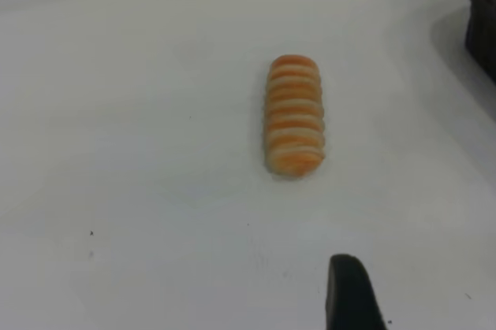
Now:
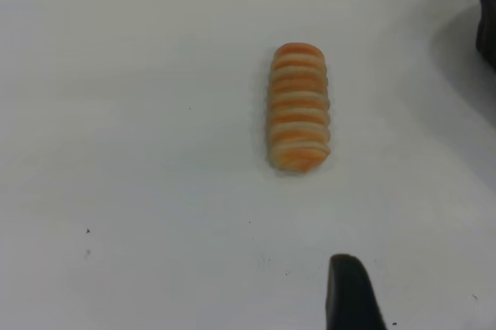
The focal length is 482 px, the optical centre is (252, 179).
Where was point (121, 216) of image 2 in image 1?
[124, 219]
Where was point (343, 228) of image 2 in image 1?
[339, 230]
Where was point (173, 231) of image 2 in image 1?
[175, 233]
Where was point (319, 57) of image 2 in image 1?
[313, 67]
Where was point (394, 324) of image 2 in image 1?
[389, 322]
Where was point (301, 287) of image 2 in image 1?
[299, 286]
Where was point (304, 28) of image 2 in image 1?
[299, 42]
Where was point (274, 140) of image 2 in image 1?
[271, 146]
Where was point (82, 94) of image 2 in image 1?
[86, 105]
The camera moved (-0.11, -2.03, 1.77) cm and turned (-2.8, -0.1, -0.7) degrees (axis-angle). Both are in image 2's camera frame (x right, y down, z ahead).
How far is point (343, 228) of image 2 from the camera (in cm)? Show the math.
In image 1: (339, 230)
Lens distortion: small
Corrected for the turn = (339, 230) rotated by (2.8, 0.1, 0.7) degrees = (339, 207)
Shift in y = 207 - 228 = -21 px
Pixels from centre = 207 - 179 = 28 px
Depth = (focal length × move down - pixels from centre × move ahead) / shift = (482 × (-2.03) - 28 × 1.77) / (-21) = (-978.46 - 49.56) / (-21) = -1028.02 / (-21) = 49.0 cm
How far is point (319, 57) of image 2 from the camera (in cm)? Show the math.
In image 1: (313, 67)
Lens distortion: small
Corrected for the turn = (313, 67) rotated by (2.8, 0.1, 0.7) degrees = (316, 43)
Shift in y = 43 - 57 = -14 px
Pixels from centre = 43 - 179 = -136 px
Depth = (focal length × move down - pixels from centre × move ahead) / shift = (482 × (-2.03) - (-136) × 1.77) / (-14) = (-978.46 - (-240.72)) / (-14) = -737.74 / (-14) = 52.7 cm
